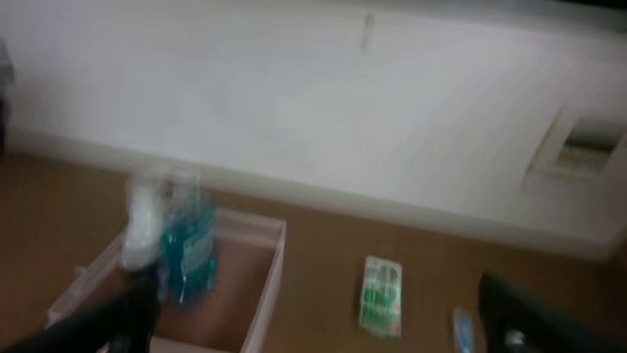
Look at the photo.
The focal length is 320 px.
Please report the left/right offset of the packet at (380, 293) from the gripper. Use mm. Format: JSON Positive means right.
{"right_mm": 97}
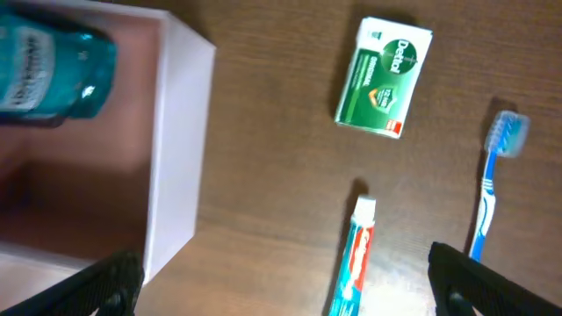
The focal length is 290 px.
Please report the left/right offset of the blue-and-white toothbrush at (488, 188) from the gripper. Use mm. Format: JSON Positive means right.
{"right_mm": 187}
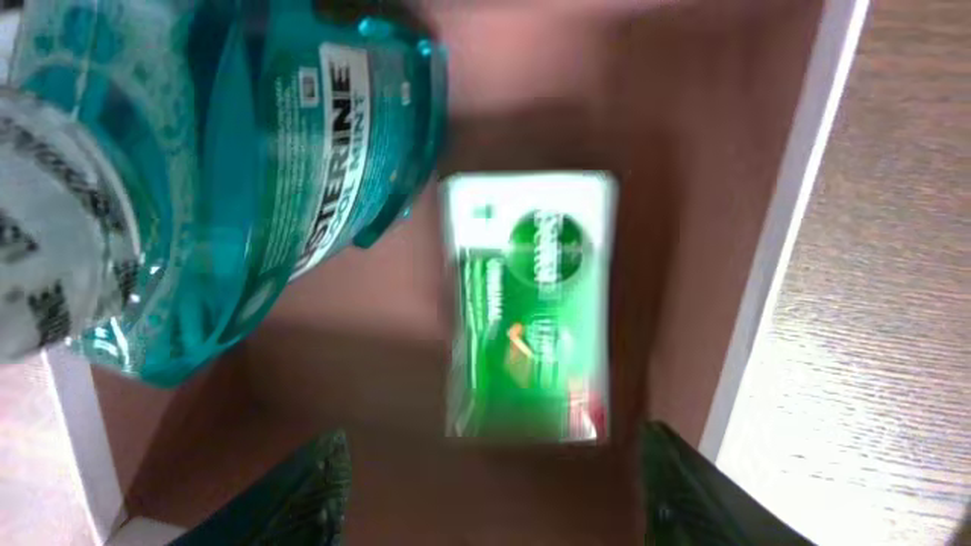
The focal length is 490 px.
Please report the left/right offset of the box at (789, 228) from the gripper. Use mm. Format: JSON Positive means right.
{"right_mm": 67}
